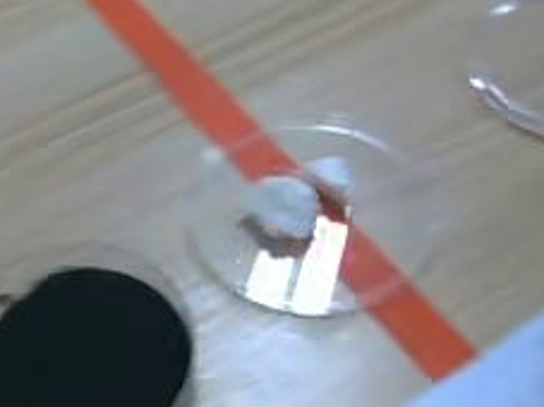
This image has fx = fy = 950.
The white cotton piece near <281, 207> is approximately 1.0 inches in width.
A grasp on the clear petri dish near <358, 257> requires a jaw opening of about 3.6 inches.
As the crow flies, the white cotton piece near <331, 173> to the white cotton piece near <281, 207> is 1.1 inches.
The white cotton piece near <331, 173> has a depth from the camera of 13.9 inches.
